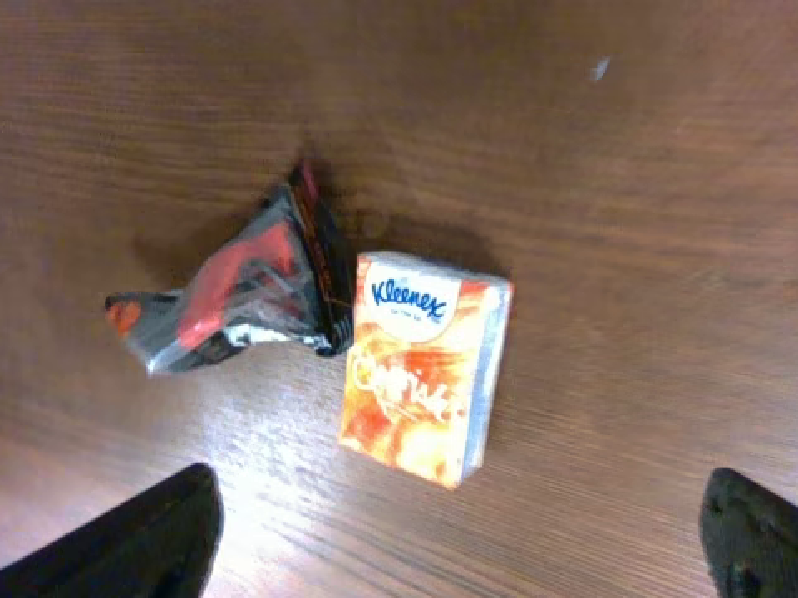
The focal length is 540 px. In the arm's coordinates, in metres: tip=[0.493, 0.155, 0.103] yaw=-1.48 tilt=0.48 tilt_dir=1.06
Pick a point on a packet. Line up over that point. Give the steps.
Packet: pixel (433, 308)
Going straight down, the gripper lands at: (581, 350)
Gap right in the image ≈ -0.043 m
Gap up in the image ≈ 0.018 m
Image right, in the arm's axes = (cos(yaw), sin(yaw)) = (cos(-1.48), sin(-1.48)) = (0.091, -0.996)
Image up, in the arm's axes = (-sin(yaw), cos(yaw)) = (0.996, 0.091)
Move = gap right · image right + gap up · image up = -0.043 · (0.091, -0.996) + 0.018 · (0.996, 0.091) = (0.014, 0.044) m
Goal = tip + move = (0.493, 0.155) + (0.014, 0.044) = (0.507, 0.199) m
Distance to move = √(0.014² + 0.044²) = 0.046 m
Already lined up (within 0.02 m)? 0.046 ≥ 0.02, so no
